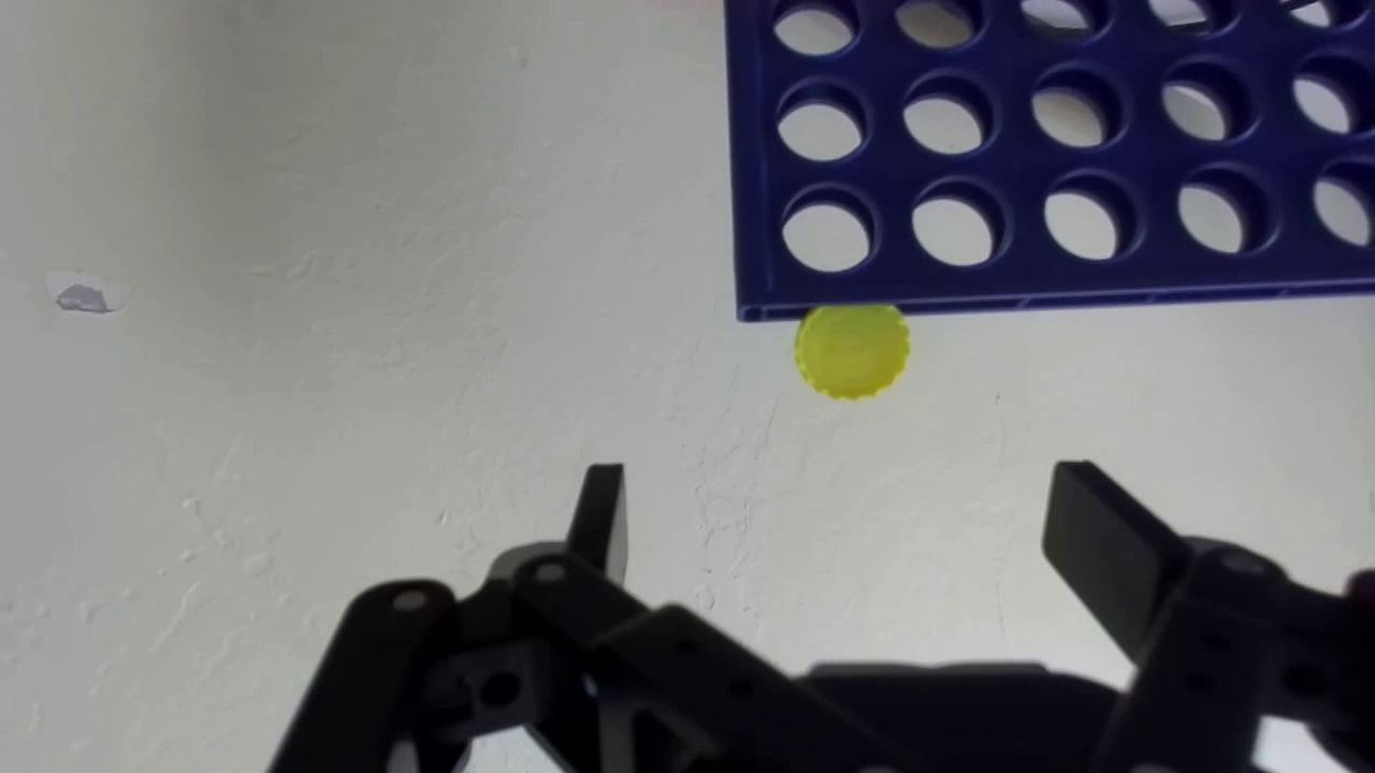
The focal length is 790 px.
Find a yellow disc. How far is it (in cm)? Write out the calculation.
Location: (852, 352)
Endpoints: (793, 355), (910, 351)
Size in the image = sqrt((910 - 793)**2 + (355 - 351)**2) = 117 px
Physical size ~ 3.1 cm
Depth = focal length * physical size / size in the image = 790 * 3.1 / 117 = 20.9 cm
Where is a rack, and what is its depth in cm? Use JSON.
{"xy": [1010, 287], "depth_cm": 20.4}
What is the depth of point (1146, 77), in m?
0.213
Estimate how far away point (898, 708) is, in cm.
8.9
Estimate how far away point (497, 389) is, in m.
0.320
